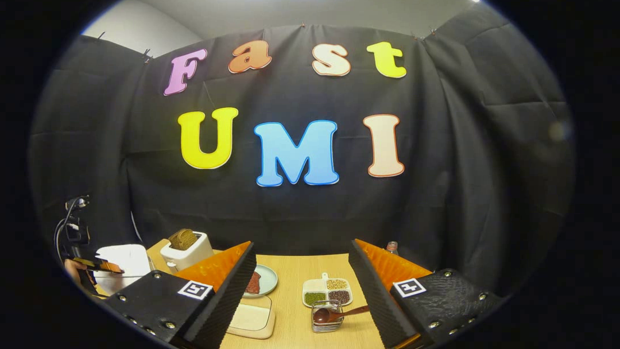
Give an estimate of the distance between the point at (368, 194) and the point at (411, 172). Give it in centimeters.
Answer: 24.9 cm.
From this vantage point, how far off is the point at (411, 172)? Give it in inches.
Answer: 30.7 in.
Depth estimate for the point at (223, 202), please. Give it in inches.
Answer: 29.9 in.
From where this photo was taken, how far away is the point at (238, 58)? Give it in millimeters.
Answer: 713 mm.
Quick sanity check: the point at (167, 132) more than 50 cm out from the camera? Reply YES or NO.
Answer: YES.
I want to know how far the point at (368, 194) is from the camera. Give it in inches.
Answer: 30.7 in.
